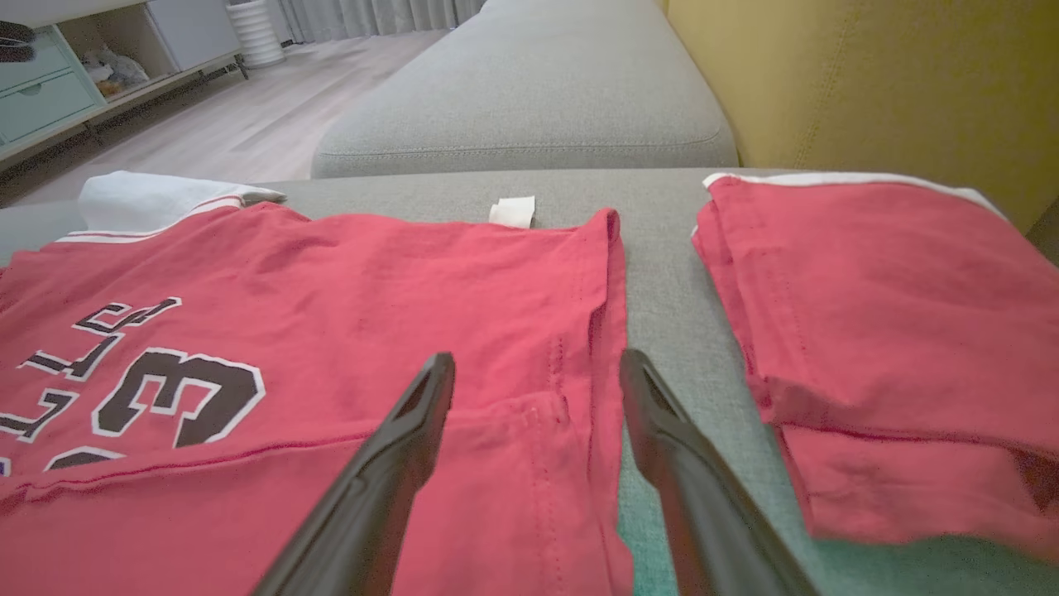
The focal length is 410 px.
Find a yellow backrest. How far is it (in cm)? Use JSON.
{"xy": [868, 83], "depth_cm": 34.6}
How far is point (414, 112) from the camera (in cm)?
51.9
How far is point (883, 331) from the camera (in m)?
0.13
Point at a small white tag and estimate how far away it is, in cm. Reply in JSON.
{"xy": [512, 212], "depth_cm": 25.9}
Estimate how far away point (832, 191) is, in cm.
18.4
